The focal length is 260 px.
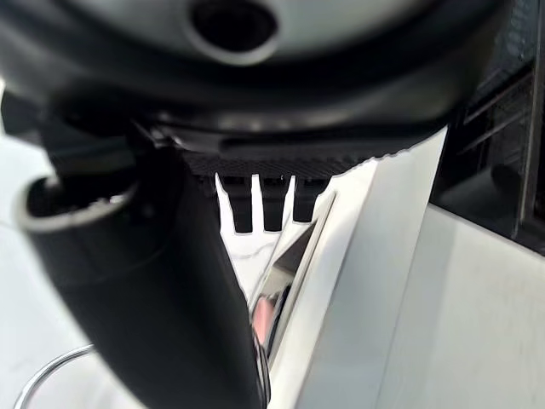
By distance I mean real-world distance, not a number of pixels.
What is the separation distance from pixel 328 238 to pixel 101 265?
13.4cm

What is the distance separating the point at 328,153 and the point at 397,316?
0.106 meters

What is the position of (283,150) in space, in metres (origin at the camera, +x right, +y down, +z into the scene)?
(0.003, -0.015, 0.062)

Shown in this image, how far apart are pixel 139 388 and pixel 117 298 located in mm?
28

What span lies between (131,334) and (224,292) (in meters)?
0.022

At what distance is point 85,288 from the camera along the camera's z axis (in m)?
0.049

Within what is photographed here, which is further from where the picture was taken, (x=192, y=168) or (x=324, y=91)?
(x=192, y=168)

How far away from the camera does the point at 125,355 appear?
2.24 inches

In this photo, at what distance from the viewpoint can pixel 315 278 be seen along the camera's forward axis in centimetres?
15.4

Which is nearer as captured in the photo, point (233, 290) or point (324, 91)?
point (324, 91)

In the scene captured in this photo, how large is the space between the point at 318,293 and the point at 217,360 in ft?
0.284

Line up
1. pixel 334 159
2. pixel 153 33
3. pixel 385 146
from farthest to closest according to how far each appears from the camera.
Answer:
pixel 334 159 → pixel 385 146 → pixel 153 33

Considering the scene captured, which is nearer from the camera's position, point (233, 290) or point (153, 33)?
point (153, 33)

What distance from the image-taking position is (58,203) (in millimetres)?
49

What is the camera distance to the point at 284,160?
0.282 ft

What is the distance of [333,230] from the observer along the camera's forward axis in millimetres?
164

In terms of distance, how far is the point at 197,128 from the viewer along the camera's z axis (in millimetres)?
54

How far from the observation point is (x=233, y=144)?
2.30 inches

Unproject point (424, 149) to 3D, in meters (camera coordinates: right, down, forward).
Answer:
(0.095, -0.040, 0.160)

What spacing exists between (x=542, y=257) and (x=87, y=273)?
0.878 ft

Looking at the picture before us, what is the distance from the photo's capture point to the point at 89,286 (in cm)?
4.9

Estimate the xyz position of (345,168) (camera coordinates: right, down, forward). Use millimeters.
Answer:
(26, -16, 90)

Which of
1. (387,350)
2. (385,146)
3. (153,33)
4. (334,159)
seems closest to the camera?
(153,33)
